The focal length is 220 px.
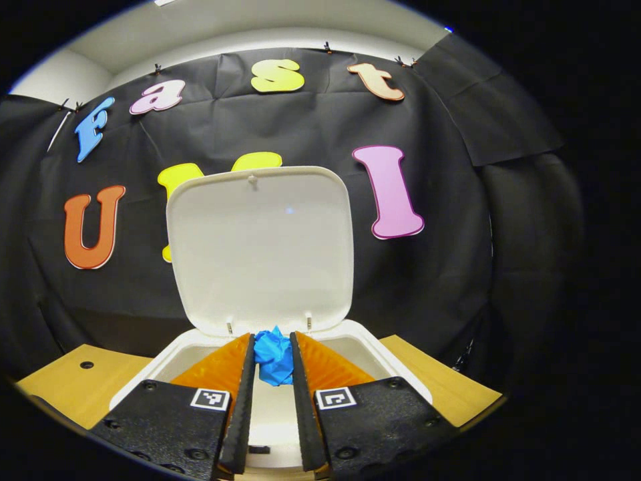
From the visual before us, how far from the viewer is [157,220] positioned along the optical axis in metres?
0.421

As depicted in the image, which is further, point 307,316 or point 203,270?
point 307,316

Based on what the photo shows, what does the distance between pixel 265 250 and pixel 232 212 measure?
2.09 inches

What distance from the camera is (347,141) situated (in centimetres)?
57.6

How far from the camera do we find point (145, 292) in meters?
0.384

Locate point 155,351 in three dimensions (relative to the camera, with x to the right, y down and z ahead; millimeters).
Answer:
(-423, 346, 369)

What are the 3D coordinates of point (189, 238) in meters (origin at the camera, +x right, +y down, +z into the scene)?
(-0.125, -0.003, 0.178)

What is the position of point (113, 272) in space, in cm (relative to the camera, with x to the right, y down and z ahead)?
(-53.5, 9.6, 35.8)

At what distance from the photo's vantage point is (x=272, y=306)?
206 millimetres

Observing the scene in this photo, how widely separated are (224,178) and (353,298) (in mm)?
486

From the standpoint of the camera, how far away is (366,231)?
1.811 ft

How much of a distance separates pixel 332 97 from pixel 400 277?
0.685 metres

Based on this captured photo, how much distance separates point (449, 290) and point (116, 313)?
944 millimetres

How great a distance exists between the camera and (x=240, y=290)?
196 millimetres

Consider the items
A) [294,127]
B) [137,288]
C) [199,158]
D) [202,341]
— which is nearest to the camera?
[202,341]

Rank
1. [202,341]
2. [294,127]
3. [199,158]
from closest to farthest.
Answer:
1. [202,341]
2. [199,158]
3. [294,127]

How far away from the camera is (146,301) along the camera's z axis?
0.381 m

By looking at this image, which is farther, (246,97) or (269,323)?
(246,97)

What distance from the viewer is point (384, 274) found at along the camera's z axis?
1.837 feet

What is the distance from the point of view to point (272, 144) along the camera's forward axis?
526 mm

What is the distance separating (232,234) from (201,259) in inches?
1.70

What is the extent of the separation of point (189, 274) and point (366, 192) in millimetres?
490
